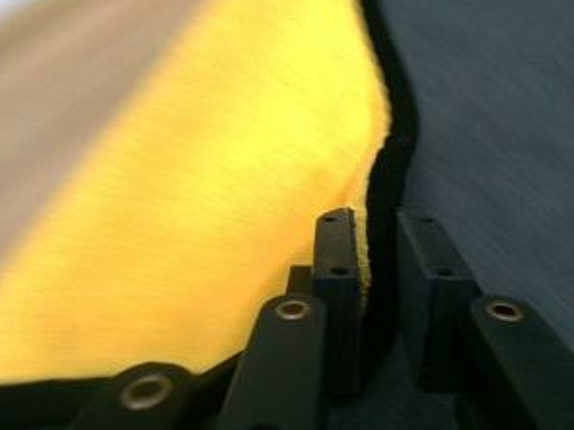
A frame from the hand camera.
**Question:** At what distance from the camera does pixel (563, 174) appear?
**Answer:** Approximately 14.3 centimeters.

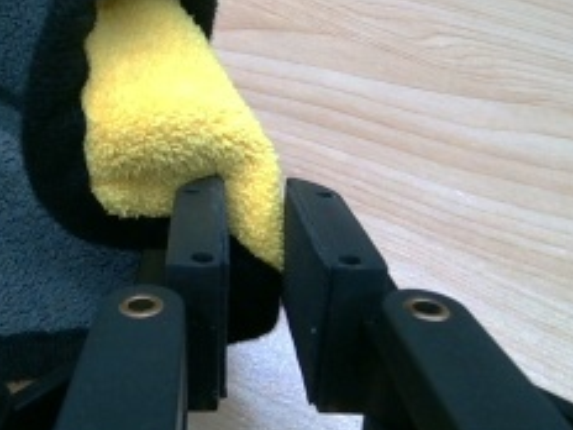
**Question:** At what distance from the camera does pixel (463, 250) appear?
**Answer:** Approximately 16.6 centimeters.

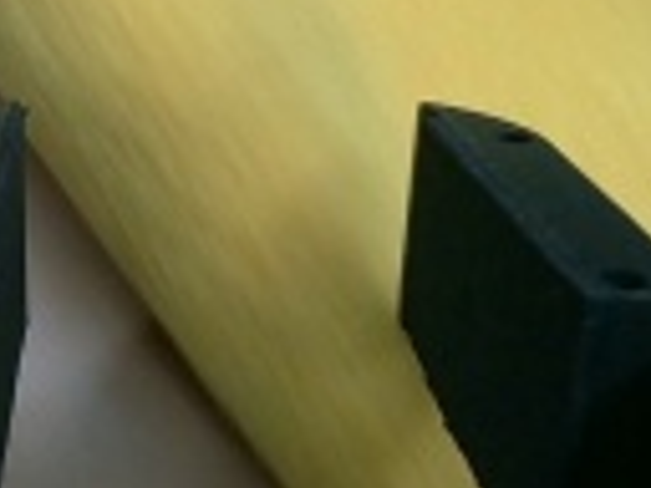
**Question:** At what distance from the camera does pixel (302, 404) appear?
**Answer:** Approximately 11.6 centimeters.

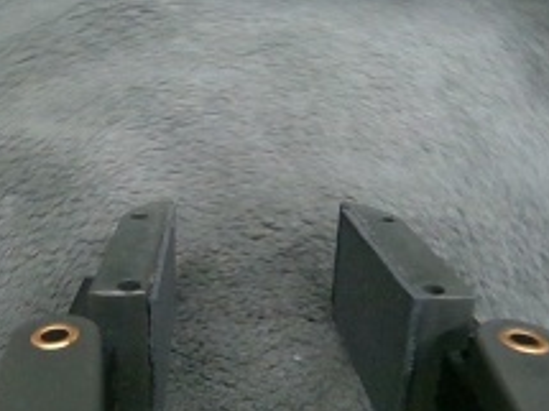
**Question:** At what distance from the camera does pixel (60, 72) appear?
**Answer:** Approximately 14.7 centimeters.

